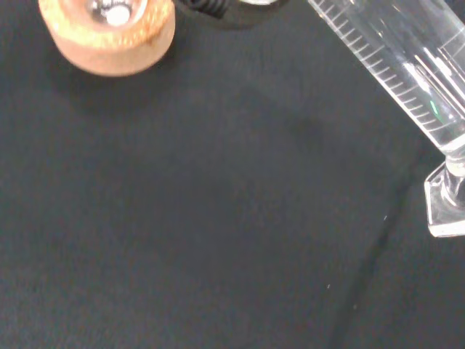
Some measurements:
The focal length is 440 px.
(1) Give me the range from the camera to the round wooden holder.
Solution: 26.2 centimeters
